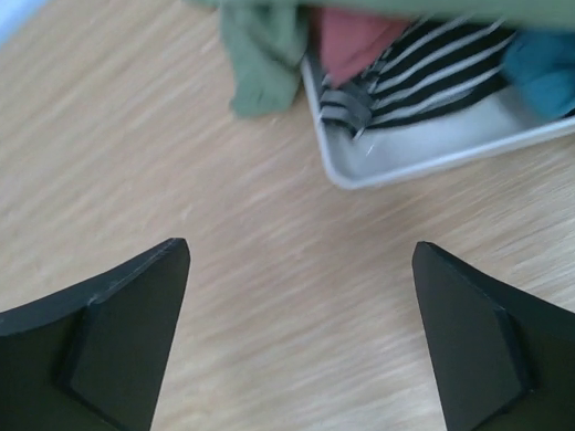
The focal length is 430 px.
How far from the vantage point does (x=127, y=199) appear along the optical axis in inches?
13.77

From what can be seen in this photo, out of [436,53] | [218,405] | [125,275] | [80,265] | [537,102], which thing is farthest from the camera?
[80,265]

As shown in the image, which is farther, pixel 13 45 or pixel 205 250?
pixel 13 45

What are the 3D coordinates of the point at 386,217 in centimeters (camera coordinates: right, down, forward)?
(6.0, 0.1, 26.1)

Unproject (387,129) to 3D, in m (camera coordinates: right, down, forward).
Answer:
(0.055, -0.047, 0.235)

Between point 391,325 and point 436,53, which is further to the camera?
point 391,325

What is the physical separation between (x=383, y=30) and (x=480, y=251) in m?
0.133

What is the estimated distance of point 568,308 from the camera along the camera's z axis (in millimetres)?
217

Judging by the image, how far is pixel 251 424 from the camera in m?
0.291

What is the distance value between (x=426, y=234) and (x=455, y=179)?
0.036 metres

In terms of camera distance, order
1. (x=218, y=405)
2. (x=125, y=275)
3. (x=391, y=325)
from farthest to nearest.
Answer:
(x=218, y=405), (x=391, y=325), (x=125, y=275)

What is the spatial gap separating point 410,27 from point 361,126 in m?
0.054

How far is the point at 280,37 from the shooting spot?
0.216 m

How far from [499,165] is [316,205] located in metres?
0.111

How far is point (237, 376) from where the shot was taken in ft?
0.977

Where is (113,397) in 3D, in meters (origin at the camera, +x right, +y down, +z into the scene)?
(-0.039, 0.041, 0.099)

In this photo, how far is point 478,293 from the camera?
0.097m

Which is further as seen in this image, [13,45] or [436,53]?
[13,45]

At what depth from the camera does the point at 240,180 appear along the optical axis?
30.6 centimetres

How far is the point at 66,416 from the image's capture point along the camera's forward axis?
8.1cm

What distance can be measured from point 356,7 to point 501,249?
15.0cm

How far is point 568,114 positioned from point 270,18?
144 mm

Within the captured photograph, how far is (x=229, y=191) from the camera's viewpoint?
309 mm
